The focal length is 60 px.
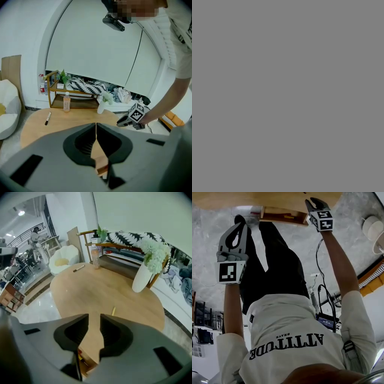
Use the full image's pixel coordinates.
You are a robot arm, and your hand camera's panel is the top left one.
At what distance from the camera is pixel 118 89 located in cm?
135.9

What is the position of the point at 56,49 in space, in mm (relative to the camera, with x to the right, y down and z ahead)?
(-615, -720, 627)

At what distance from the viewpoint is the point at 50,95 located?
0.816m

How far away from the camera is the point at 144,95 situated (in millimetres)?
2016

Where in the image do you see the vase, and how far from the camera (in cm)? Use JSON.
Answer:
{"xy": [102, 106], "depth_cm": 63.8}

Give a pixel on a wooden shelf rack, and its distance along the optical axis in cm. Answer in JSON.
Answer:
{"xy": [56, 95], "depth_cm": 74.5}

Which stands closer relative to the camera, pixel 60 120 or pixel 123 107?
pixel 60 120

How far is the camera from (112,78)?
1.178 meters

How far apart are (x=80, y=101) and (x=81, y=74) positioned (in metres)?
0.482

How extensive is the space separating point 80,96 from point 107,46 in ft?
3.360

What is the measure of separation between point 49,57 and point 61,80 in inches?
24.59

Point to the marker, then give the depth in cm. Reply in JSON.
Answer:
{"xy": [47, 118], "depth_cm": 38.8}

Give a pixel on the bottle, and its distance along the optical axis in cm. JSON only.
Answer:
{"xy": [66, 102], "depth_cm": 48.7}

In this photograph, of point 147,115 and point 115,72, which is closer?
point 147,115

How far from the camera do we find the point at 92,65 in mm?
934

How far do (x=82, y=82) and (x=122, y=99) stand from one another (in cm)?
104.6

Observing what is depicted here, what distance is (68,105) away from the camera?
510 millimetres

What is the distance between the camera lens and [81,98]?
93.2cm

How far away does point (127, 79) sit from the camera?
1.325 m

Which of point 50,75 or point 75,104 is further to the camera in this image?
point 75,104

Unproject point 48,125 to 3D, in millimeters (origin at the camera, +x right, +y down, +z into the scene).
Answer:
(-383, 236, 352)
